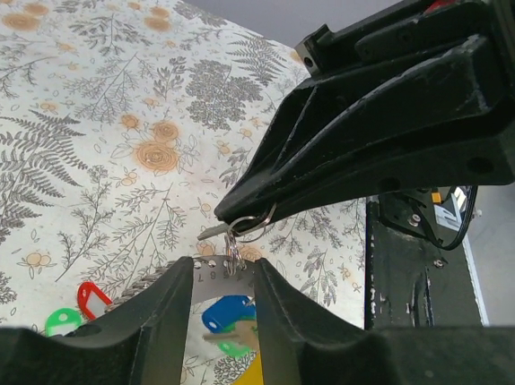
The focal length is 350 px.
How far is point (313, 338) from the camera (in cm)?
6.6
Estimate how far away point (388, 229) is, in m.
0.382
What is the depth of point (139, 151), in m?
0.348
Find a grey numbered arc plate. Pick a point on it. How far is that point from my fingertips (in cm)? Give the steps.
Where the fingertips would meet: at (221, 263), depth ≈ 14.9 cm
Grey numbered arc plate: at (213, 281), depth ≈ 17.0 cm
Forward = object depth - fingertip depth = 17.0 - 14.9 = 2.1 cm
Right of the fingertips ≈ -0.4 cm
Down from the fingertips ≈ 1.2 cm
Straight-line distance = sqrt(forward^2 + right^2 + down^2) = sqrt(2.1^2 + (-0.4)^2 + 1.2^2) = 2.5 cm
